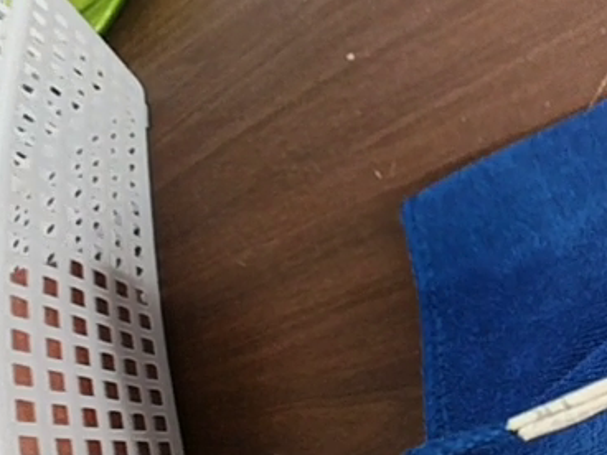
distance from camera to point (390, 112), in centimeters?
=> 20.5 cm
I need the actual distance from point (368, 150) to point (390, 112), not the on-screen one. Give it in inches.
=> 0.7 in
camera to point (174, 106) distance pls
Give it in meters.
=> 0.282 m
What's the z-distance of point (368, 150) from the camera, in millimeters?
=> 207 mm
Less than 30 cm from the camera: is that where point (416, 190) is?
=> yes
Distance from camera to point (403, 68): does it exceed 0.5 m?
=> no
